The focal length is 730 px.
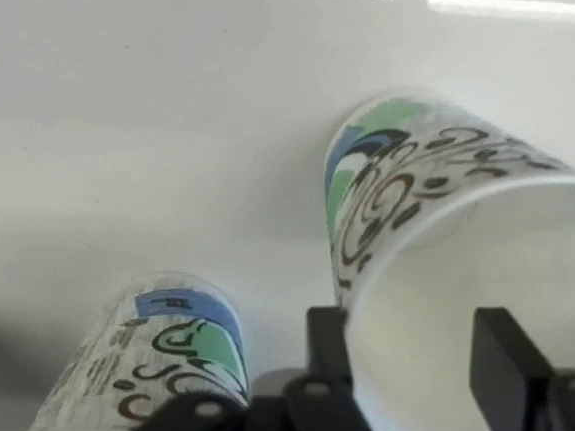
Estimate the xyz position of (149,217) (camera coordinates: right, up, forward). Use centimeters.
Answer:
(-5.4, -0.1, 28.7)

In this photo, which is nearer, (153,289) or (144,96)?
(144,96)

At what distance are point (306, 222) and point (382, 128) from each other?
6.6 cm

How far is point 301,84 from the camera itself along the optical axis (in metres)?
0.265

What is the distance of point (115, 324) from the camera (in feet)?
0.873

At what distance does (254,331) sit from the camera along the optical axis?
311 millimetres

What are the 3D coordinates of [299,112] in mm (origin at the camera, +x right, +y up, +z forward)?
(4, 37, 269)

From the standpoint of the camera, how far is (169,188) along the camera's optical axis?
0.923 ft

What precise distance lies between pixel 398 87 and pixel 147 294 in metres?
0.124

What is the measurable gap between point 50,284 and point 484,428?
187 millimetres

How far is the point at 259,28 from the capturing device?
0.256m

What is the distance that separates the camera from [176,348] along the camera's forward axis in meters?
0.248

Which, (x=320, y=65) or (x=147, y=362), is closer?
(x=147, y=362)

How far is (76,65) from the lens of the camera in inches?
10.26

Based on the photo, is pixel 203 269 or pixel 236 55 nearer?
pixel 236 55

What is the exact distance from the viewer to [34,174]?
27.8cm

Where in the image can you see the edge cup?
(515, 270)

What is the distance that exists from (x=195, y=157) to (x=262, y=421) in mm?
165
